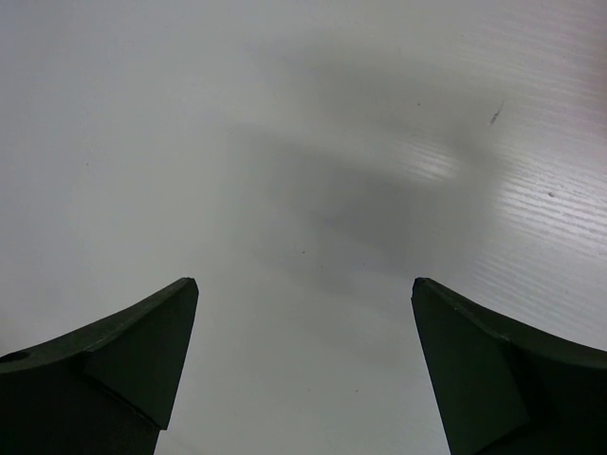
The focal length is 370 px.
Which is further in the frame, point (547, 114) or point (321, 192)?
point (321, 192)

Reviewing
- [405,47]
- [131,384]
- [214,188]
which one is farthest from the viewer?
[214,188]

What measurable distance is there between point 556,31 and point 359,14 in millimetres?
114

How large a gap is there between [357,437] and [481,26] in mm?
307

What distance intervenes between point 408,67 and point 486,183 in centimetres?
8.8

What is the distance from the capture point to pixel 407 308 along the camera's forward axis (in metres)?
0.265

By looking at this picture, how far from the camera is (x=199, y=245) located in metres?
0.322

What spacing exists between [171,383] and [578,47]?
10.07 inches

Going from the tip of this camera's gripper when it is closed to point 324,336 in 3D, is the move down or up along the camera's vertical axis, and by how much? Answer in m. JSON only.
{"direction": "down", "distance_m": 0.061}

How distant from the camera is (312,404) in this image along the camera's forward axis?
31.1 centimetres

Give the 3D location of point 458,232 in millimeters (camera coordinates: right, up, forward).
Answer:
(96, 0, 243)

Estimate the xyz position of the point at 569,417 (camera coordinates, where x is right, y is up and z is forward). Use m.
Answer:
(0.043, -0.031, 0.061)

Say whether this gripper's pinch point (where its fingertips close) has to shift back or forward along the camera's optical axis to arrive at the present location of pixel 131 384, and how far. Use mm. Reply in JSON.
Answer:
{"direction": "back", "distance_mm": 56}

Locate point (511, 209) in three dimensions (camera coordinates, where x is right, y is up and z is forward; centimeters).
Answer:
(12.4, 1.4, 22.9)

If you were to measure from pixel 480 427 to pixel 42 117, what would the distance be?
1.449 feet

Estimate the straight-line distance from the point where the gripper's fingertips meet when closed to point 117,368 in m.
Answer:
0.076

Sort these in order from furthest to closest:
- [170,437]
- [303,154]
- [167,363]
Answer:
[170,437] > [303,154] > [167,363]

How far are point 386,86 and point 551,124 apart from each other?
0.326 ft

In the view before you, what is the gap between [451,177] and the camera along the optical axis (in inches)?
9.36

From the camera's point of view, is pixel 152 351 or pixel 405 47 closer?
pixel 152 351

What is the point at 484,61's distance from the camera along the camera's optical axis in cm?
21.9

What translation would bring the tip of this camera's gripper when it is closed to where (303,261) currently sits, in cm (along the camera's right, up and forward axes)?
(-0.3, -0.1, 13.9)

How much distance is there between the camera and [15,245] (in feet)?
1.376

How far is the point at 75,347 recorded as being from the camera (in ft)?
0.262

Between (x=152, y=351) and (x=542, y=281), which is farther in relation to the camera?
(x=542, y=281)

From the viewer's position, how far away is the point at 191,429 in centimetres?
37.1

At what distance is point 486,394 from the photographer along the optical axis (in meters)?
0.089
